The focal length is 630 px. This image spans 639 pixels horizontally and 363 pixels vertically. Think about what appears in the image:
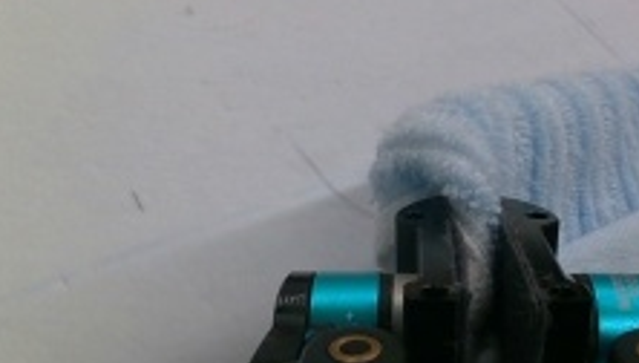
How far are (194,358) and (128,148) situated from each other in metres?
0.056

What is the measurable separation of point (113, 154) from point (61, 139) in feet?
0.038

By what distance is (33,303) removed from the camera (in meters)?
0.126

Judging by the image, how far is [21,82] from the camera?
0.162 m

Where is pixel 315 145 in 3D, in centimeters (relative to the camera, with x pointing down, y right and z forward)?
(-0.9, 0.0, 17.0)

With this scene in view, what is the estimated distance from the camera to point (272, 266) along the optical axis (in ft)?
0.467

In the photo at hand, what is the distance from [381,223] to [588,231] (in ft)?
0.215

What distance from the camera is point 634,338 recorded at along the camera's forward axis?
0.222ft

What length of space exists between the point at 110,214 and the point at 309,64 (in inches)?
3.00

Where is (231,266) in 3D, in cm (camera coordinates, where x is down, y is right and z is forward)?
(1.9, -1.9, 14.0)

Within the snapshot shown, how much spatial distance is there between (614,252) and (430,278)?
0.330 ft

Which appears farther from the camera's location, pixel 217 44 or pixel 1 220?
pixel 217 44

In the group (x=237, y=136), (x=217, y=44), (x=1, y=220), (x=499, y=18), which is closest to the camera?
(x=1, y=220)

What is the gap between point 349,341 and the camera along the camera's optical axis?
0.233 ft

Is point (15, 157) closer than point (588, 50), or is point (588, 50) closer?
point (15, 157)

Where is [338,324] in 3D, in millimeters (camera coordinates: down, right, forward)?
(19, 3, 83)

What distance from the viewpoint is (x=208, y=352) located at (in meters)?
0.126

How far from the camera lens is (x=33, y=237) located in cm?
13.6

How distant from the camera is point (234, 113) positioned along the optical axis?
0.171 meters

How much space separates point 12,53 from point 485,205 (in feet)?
0.406

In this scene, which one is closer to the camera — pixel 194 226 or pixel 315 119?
pixel 194 226

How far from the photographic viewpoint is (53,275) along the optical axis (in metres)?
0.131

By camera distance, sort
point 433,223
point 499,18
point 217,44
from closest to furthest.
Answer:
point 433,223 < point 217,44 < point 499,18
